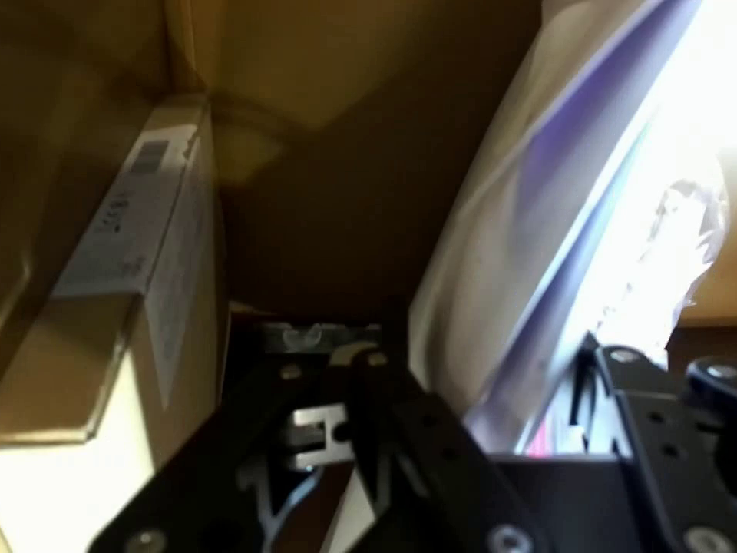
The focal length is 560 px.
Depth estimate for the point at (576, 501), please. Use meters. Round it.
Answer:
Around 0.09 meters
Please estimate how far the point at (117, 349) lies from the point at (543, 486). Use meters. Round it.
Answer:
Around 0.11 meters
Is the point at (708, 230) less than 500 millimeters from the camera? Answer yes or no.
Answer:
Yes
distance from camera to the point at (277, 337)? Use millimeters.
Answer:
Around 394 millimeters
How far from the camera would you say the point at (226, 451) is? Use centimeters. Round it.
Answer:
Around 9 centimeters
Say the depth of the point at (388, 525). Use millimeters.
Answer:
Around 83 millimeters
